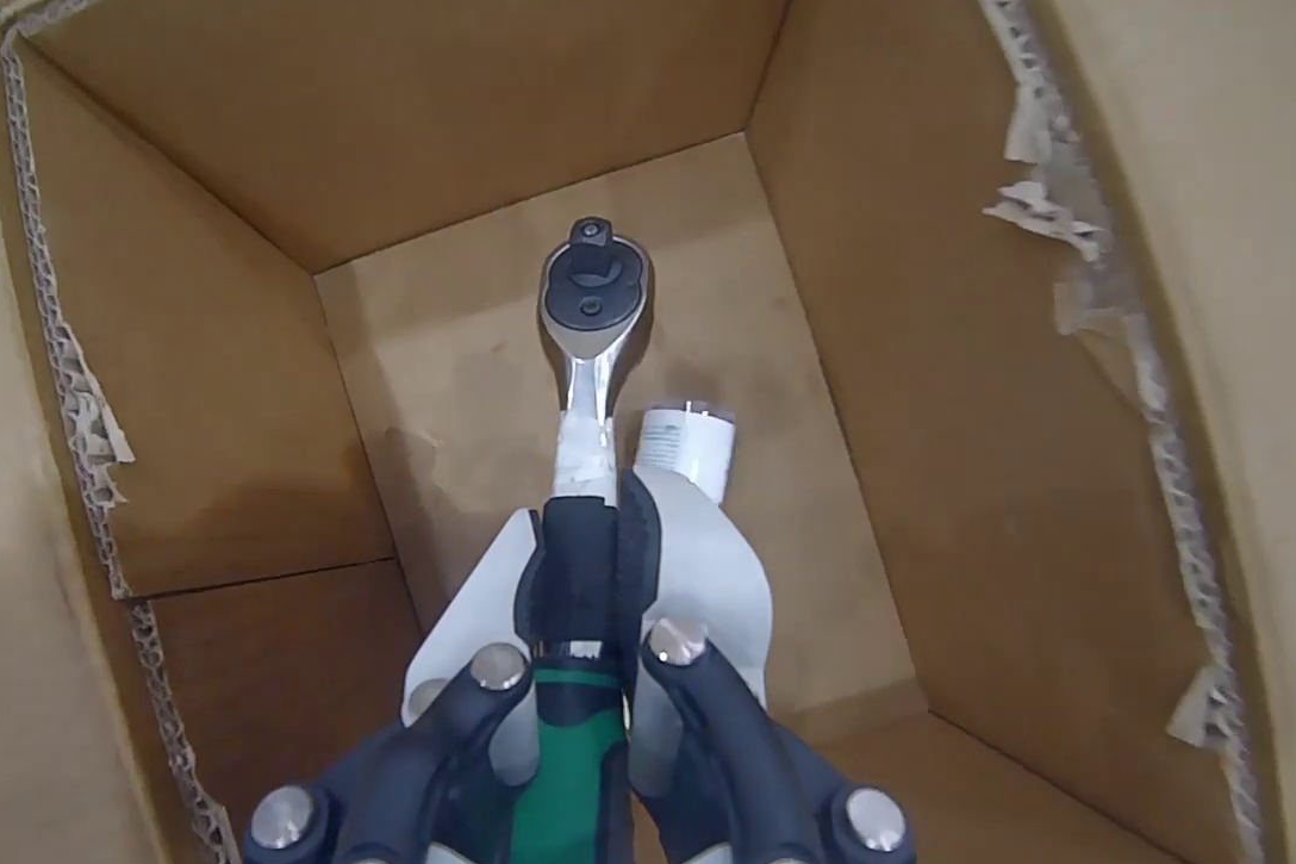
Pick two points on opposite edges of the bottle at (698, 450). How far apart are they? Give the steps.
Physical size ≈ 3.8 cm
Edge pixels: (639, 439), (731, 457)
Apparent size = √((731 − 639)² + (457 − 439)²) = 94 px
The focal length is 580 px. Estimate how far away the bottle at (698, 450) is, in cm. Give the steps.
Depth = focal length × physical size / apparent size = 580 × 3.8 / 94 = 23.4 cm
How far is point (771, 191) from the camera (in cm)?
25.1
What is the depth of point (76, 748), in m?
0.11
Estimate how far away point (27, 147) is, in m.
0.12
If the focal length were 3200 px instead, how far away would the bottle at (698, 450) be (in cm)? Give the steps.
Depth = focal length × physical size / apparent size = 3200 × 3.8 / 94 = 129.4 cm
